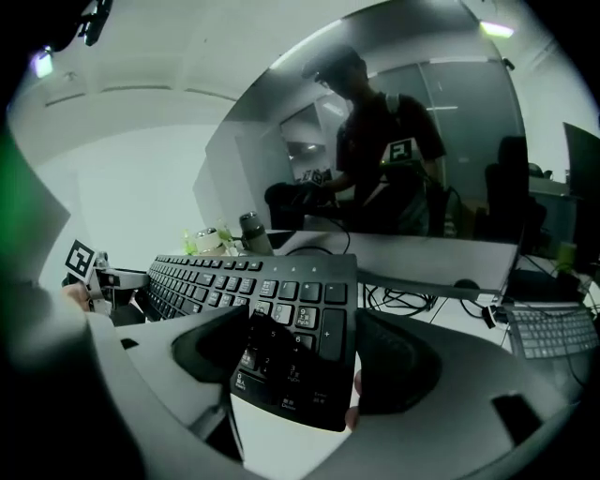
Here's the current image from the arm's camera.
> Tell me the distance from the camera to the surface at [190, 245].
88.8 cm.
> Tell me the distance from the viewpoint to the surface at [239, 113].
21.9 cm.
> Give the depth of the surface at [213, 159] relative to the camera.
36.0 cm.
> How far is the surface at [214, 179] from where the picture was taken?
42.4 cm.
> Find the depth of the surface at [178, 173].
151.9 cm.
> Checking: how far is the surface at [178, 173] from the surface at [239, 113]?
216.8 cm.
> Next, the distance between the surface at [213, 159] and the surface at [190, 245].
81.0 cm.
